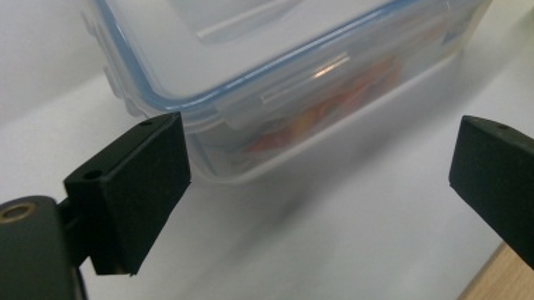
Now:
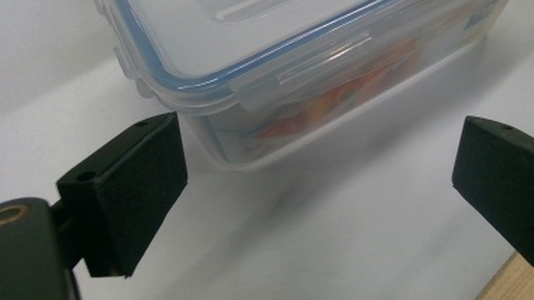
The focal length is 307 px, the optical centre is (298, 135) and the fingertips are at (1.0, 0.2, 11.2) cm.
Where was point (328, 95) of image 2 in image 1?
[312, 110]
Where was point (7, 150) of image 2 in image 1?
out of view
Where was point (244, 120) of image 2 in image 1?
[230, 137]
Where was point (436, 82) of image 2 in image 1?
[416, 94]
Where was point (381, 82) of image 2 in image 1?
[363, 96]
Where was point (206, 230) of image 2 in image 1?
[199, 243]
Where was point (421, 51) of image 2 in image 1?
[401, 67]
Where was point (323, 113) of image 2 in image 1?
[307, 127]
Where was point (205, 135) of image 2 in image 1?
[193, 151]
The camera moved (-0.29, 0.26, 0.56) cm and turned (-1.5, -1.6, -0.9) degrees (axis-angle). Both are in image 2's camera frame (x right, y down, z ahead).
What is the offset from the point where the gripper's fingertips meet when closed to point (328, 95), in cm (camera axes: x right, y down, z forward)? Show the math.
Same point in image 1: (312, 110)
Lens distortion: small
With the camera's turn undone = (312, 110) rotated by (1.5, 1.6, 0.9) degrees = (321, 102)
Parallax in x = 321 - 328 = -7 px, too small to triangulate
Depth ≈ 13.9 cm
Right of the camera = (x - centre x) * depth / focal length = (328 - 298) * 13.9 / 307 = 1.4 cm
Down from the camera = (y - centre y) * depth / focal length = (95 - 135) * 13.9 / 307 = -1.8 cm
Offset = (right, down, depth) - fingertips = (1.4, -1.8, 13.9) - (1.0, 0.2, 11.2) = (0.4, -2.0, 2.7) cm
Between the fingers? no
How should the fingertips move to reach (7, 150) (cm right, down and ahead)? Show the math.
Same point in image 1: out of view, so can't triangulate
Depth ≈ 16.0 cm
Right of the camera = (x - centre x) * depth / focal length = (7 - 298) * 16.0 / 307 = -15.2 cm
Down from the camera = (y - centre y) * depth / focal length = (150 - 135) * 16.0 / 307 = 0.8 cm
Offset = (right, down, depth) - fingertips = (-15.2, 0.8, 16.0) - (1.0, 0.2, 11.2) = (-16.2, 0.6, 4.8) cm
Between the fingers? no
